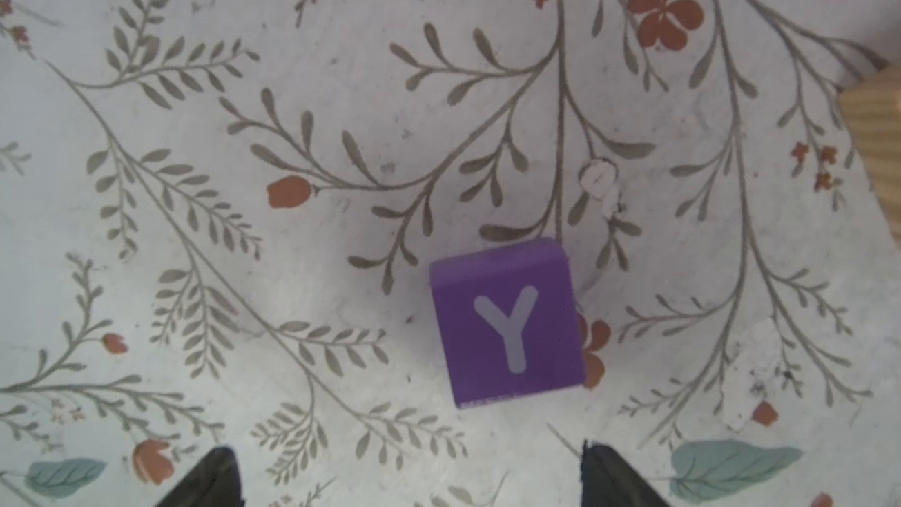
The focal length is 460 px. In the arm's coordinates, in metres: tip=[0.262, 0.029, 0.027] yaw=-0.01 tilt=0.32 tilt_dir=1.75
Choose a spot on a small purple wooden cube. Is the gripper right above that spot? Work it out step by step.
Small purple wooden cube: pixel (502, 293)
Going straight down, the gripper lands at: (418, 400)
Gap right in the image: about 0.019 m
Gap up in the image: about 0.032 m
Image right, in the arm's axes = (cos(yaw), sin(yaw)) = (cos(-0.01), sin(-0.01)) = (1.000, -0.010)
Image up, in the arm's axes = (-sin(yaw), cos(yaw)) = (0.010, 1.000)
Move = gap right * image right + gap up * image up = 0.019 * (1.000, -0.010) + 0.032 * (0.010, 1.000) = (0.019, 0.032) m
New position = tip + move = (0.262, 0.029) + (0.019, 0.032) = (0.281, 0.061) m
Distance to move = sqrt(0.019^2 + 0.032^2) = 0.037 m
Lined up (within 0.02 m)? 0.037 >= 0.02, so no
